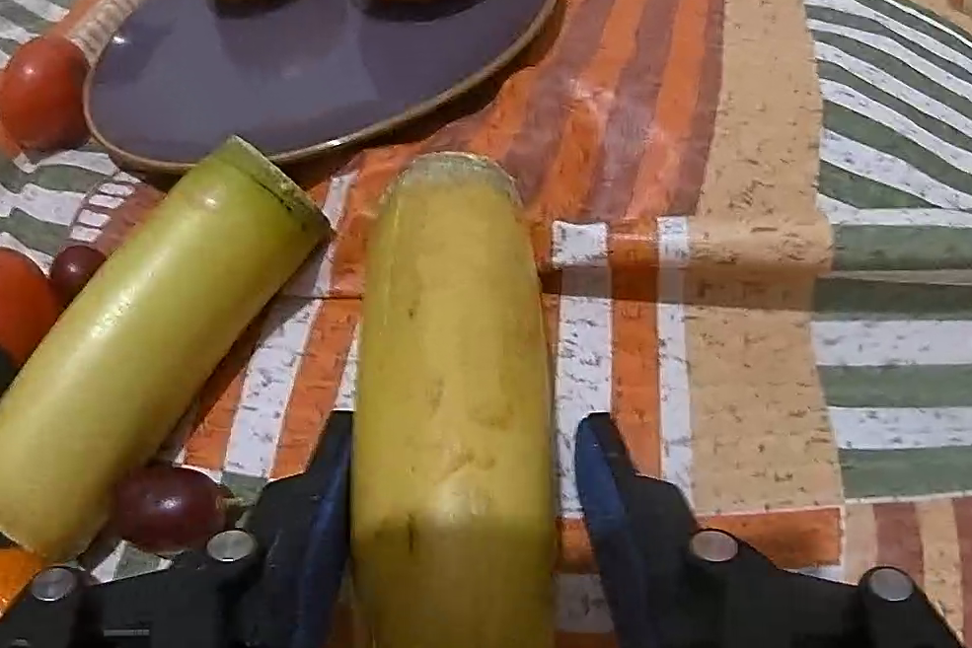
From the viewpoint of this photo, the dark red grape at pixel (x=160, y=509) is 10.7cm away.
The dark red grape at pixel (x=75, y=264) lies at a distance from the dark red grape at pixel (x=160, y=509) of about 8.3cm.
